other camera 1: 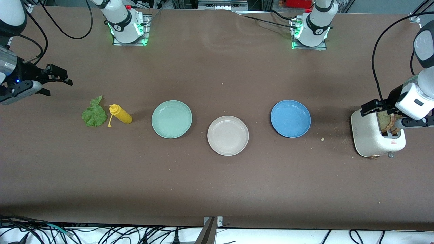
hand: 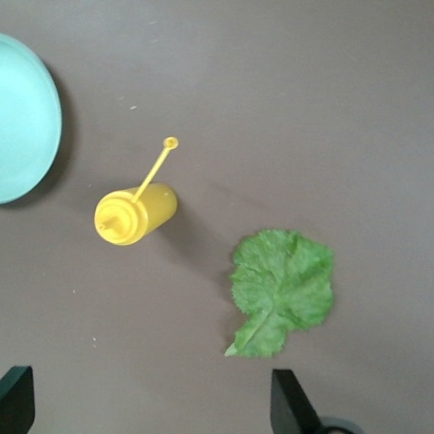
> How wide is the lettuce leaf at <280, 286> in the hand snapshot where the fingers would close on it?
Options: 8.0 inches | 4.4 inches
4.4 inches
